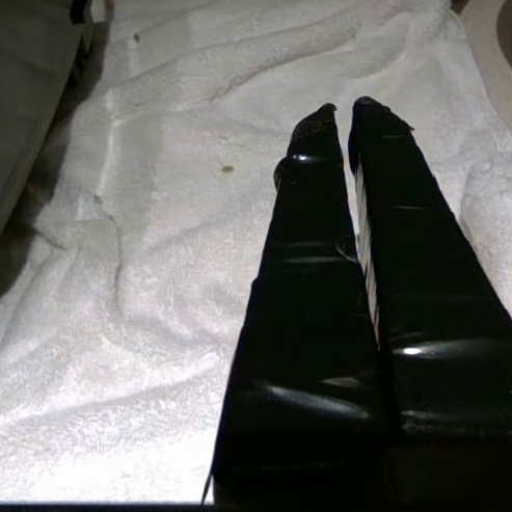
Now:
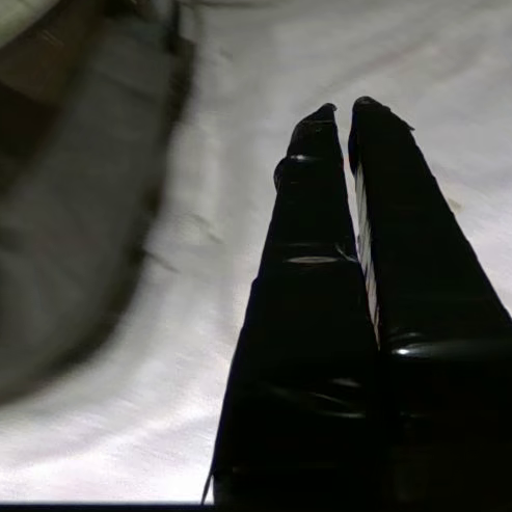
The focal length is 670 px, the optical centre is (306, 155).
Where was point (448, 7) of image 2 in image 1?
[368, 9]
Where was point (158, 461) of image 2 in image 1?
[25, 453]
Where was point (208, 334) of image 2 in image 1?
[93, 313]
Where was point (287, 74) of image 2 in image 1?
[201, 60]
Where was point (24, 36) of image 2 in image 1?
out of view
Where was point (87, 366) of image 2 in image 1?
out of view
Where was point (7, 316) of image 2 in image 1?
out of view
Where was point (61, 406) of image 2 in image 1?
out of view
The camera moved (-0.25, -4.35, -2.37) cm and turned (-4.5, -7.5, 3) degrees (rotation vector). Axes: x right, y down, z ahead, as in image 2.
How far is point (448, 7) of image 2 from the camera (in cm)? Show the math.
Same point in image 1: (368, 9)
Lens distortion: small
With the camera's turn undone = (368, 9) rotated by (4.5, 7.5, -3) degrees = (451, -56)
Shift in y = -56 - 7 = -63 px
Pixels from centre = -56 - 155 = -211 px
Depth = (focal length * move down - pixels from centre * move ahead) / shift = (670 * (-4.35) - (-211) * (-2.37)) / (-63) = (-2914.5 - 500.07) / (-63) = -3414.57 / (-63) = 54.2 cm
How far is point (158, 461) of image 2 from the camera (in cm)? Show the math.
Same point in image 1: (25, 453)
Lens distortion: small
With the camera's turn undone = (25, 453) rotated by (4.5, 7.5, -3) degrees = (143, 392)
Shift in y = 392 - 461 = -69 px
Pixels from centre = 392 - 155 = 237 px
Depth = (focal length * move down - pixels from centre * move ahead) / shift = (670 * (-4.35) - 237 * (-2.37)) / (-69) = (-2914.5 - (-561.69)) / (-69) = -2352.81 / (-69) = 34.1 cm
